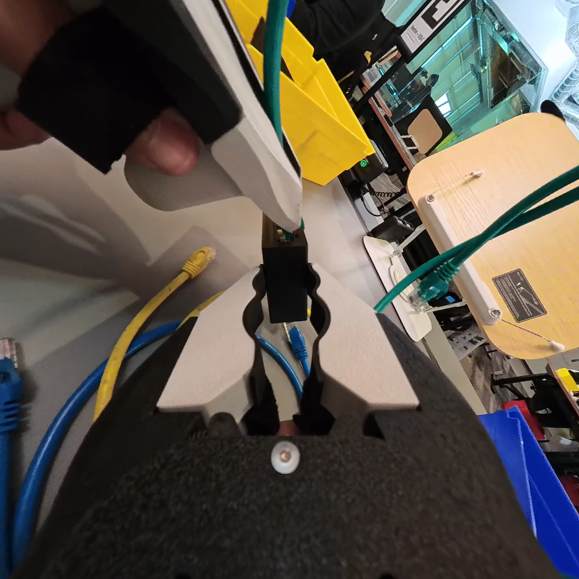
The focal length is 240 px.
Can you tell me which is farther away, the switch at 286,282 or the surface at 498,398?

The surface at 498,398.

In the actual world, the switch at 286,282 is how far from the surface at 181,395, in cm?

8.0 centimetres.

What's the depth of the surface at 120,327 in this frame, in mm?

143 millimetres.

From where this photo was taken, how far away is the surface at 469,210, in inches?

14.9 inches.

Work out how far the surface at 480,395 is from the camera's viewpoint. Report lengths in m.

2.926 metres.

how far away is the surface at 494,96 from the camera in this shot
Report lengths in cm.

478.2 centimetres.

